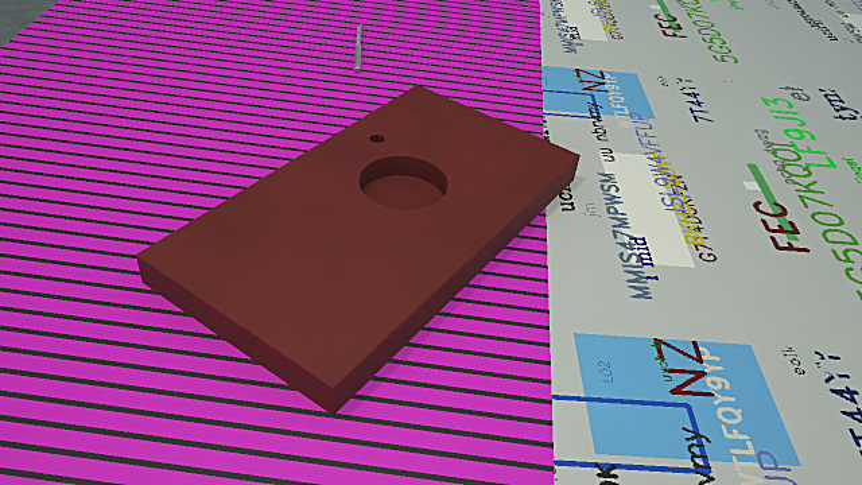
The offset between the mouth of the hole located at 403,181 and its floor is 12 millimeters.
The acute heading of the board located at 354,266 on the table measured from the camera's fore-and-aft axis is 31 deg.
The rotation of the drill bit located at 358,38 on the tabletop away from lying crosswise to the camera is 88 deg.
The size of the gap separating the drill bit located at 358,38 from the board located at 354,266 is 53 millimeters.
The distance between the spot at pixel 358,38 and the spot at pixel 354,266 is 243 millimeters.
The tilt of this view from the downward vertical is 49 deg.
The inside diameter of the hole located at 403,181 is 44 millimeters.
